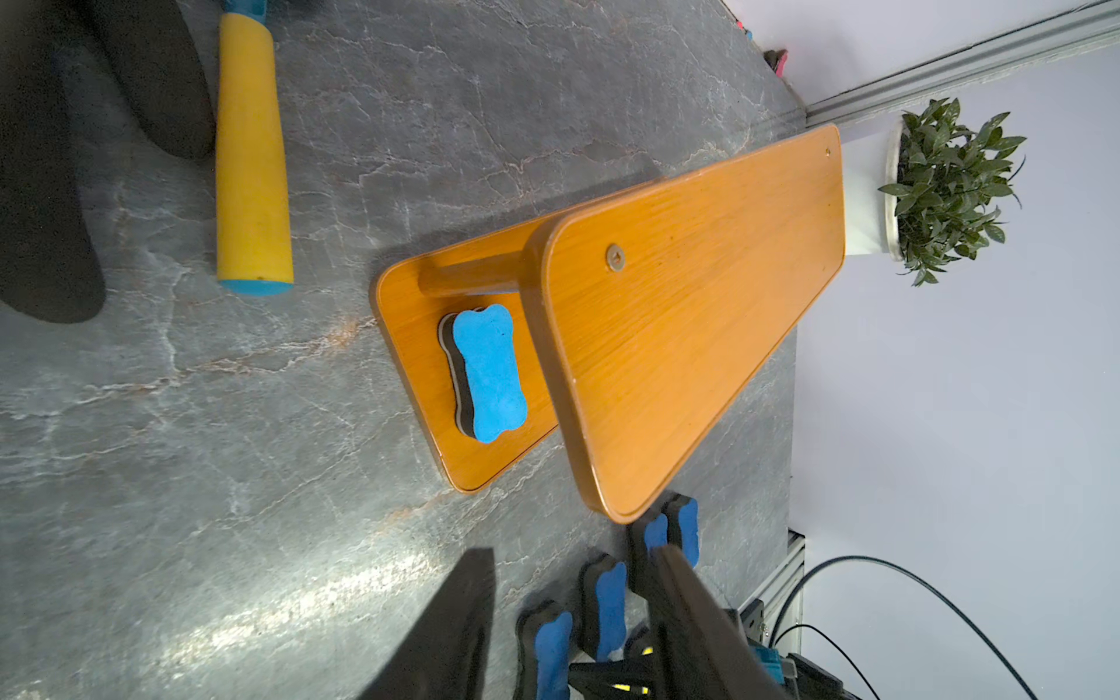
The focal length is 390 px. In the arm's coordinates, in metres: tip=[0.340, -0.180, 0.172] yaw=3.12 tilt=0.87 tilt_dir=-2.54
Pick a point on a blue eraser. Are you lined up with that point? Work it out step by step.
Blue eraser: at (476, 333)
Spot straight below the gripper: (362, 448)
Gap right in the picture ~ 0.050 m
Gap up in the picture ~ 0.056 m
Picture right, in the arm's axes = (cos(yaw), sin(yaw)) = (cos(3.12), sin(3.12)) = (-1.000, 0.022)
Picture up, in the arm's axes = (-sin(yaw), cos(yaw)) = (-0.022, -1.000)
Move = gap right * picture right + gap up * picture up = 0.050 * (-1.000, 0.022) + 0.056 * (-0.022, -1.000) = (-0.051, -0.055) m
New position = tip + move = (0.340, -0.180) + (-0.051, -0.055) = (0.289, -0.235) m
Length of the move = sqrt((-0.051)**2 + (-0.055)**2) = 0.075 m
Lined up (within 0.02 m)? 0.075 >= 0.02, so no
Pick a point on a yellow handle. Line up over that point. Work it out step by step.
Yellow handle: at (254, 229)
Spot straight below the gripper: (362, 448)
Gap right in the picture ~ -0.046 m
Gap up in the picture ~ 0.094 m
Picture right, in the arm's axes = (cos(yaw), sin(yaw)) = (cos(3.12), sin(3.12)) = (-1.000, 0.022)
Picture up, in the arm's axes = (-sin(yaw), cos(yaw)) = (-0.022, -1.000)
Move = gap right * picture right + gap up * picture up = -0.046 * (-1.000, 0.022) + 0.094 * (-0.022, -1.000) = (0.044, -0.095) m
New position = tip + move = (0.340, -0.180) + (0.044, -0.095) = (0.384, -0.275) m
Length of the move = sqrt(0.044**2 + (-0.095)**2) = 0.105 m
Lined up to begin with (within 0.02 m)? 0.105 >= 0.02, so no
